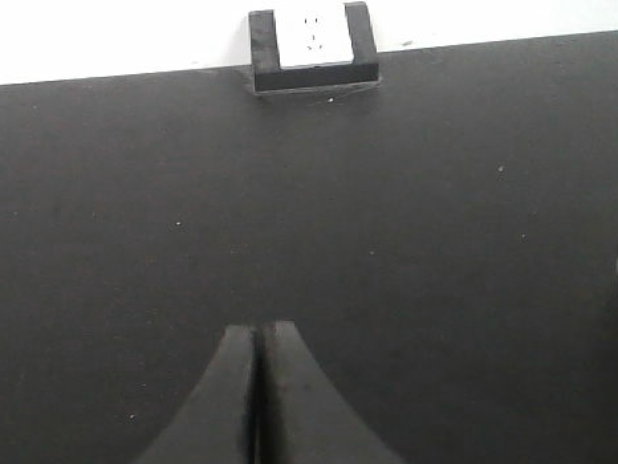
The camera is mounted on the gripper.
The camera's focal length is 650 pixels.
1. Which one is less deep in the scene, the surface at <8, 113> or the surface at <403, 349>?
the surface at <403, 349>
2. Is the separation between the surface at <310, 395> and the camera under 20 centimeters?
yep
3. How far into the scene is the surface at <247, 371>, counting from the camera?
9.7 centimeters
4. Could you figure out which of the surface at <291, 165> and the surface at <151, 267> is farther away?
the surface at <291, 165>
5. Estimate the distance between the camera and the surface at <364, 310>.
45.5 centimeters
6. Now find how far the surface at <403, 349> is from the surface at <310, 395>.
34.3 centimeters
